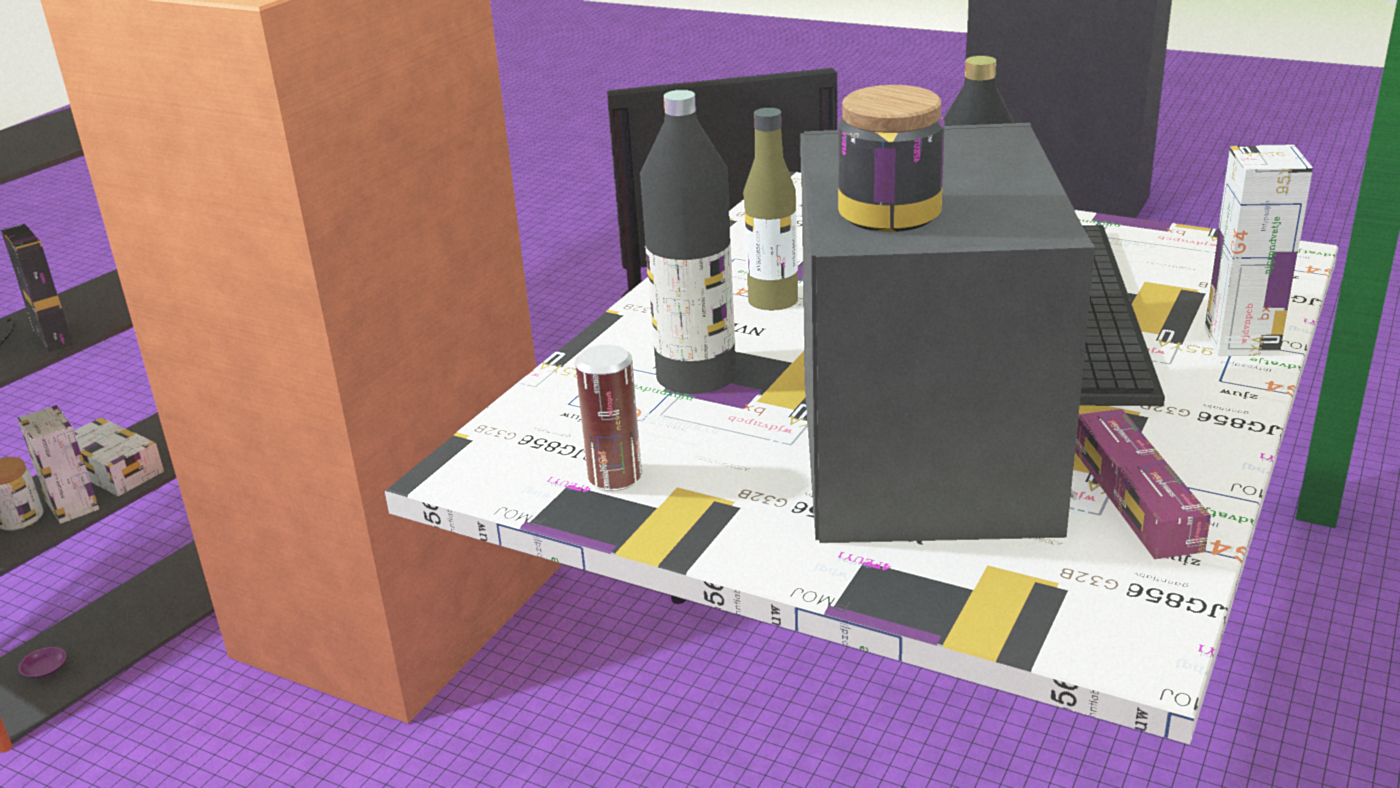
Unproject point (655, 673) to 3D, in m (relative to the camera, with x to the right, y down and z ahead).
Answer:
(-0.077, 0.483, 2.405)

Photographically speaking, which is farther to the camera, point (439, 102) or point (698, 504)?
point (439, 102)

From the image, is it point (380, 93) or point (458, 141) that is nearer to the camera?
point (380, 93)

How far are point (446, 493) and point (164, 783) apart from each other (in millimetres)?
1219

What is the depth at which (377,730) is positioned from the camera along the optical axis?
2.318 meters

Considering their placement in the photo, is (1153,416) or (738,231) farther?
(738,231)

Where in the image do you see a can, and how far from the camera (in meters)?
[609, 417], 1.275 meters

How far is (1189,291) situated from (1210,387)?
22.7 cm

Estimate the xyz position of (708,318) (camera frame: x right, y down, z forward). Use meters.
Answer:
(0.009, -0.078, 1.432)

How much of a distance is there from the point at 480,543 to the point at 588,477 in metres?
1.136

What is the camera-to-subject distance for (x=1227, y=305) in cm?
145.4

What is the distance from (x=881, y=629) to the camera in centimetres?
112.8

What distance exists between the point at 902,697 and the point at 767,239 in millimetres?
1035

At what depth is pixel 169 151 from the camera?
1934mm

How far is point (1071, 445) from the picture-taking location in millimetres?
1172

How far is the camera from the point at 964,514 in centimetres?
121.1

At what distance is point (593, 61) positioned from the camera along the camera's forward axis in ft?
18.443

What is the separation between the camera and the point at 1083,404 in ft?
4.620
